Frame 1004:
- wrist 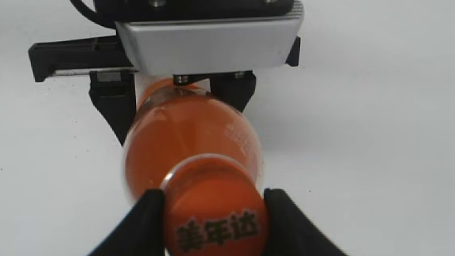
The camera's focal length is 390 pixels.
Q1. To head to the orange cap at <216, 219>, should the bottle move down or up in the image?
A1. Down

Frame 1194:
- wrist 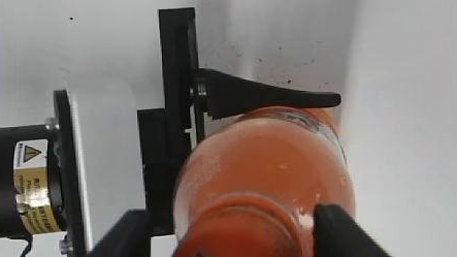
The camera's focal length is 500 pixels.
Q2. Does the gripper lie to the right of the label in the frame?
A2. Yes

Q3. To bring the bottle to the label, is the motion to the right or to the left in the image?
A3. Left

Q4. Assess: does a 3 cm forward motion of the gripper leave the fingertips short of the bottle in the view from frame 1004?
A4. No

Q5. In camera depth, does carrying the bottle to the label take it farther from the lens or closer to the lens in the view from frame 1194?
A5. Farther

